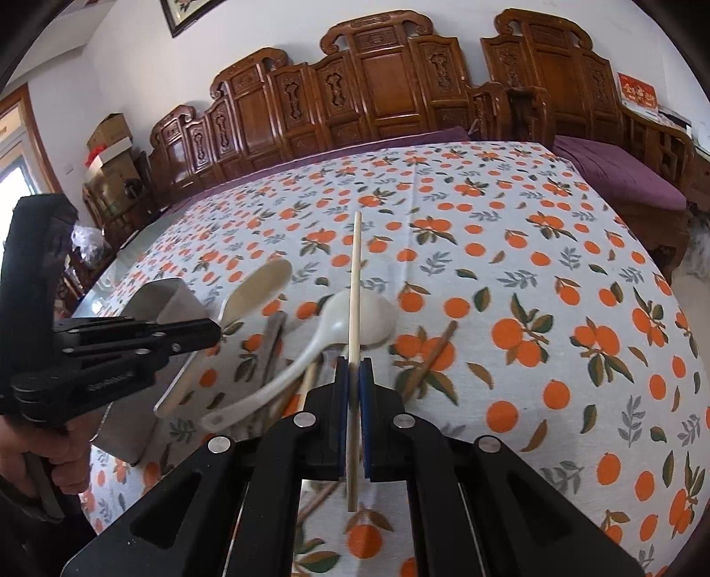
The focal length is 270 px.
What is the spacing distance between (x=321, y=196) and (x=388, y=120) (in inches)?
34.23

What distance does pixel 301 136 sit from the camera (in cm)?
115.3

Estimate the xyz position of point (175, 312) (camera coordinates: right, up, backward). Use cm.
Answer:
(-18.0, -1.3, -23.4)

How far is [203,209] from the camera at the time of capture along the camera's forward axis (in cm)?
65.2

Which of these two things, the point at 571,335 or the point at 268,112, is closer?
the point at 571,335

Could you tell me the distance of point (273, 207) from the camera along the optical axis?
1.518ft

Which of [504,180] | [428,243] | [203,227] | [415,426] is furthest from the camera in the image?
[203,227]

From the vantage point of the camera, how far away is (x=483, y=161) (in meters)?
0.397

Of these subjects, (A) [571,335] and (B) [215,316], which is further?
(B) [215,316]

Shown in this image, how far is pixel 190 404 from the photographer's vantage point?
203mm

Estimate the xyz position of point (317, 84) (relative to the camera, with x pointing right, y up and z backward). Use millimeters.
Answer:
(-168, 1010, -987)

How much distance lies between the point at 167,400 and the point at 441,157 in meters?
0.537

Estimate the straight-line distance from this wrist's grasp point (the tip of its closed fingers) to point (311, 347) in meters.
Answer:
0.069

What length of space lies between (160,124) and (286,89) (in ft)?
3.439

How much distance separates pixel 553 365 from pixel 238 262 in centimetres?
37.3

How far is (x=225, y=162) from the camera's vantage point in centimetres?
133.0

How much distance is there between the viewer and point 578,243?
0.692 feet

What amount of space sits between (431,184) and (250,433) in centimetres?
38.3

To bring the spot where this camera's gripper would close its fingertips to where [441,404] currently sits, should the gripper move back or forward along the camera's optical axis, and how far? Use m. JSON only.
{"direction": "forward", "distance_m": 0.027}

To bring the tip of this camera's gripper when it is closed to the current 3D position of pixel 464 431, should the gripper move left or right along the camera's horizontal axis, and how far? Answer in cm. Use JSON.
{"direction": "right", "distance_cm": 6.5}

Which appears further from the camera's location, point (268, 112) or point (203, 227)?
point (268, 112)

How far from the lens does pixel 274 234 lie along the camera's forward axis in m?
0.380

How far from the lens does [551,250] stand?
0.217 m

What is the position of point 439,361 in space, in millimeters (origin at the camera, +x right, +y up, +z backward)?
(59, -42, -177)

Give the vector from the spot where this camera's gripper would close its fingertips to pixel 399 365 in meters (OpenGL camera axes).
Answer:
(0.031, -0.009, -0.055)

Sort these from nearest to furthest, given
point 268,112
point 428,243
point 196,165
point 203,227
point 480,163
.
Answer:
point 428,243 → point 480,163 → point 203,227 → point 268,112 → point 196,165

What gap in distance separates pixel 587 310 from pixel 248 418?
281 millimetres
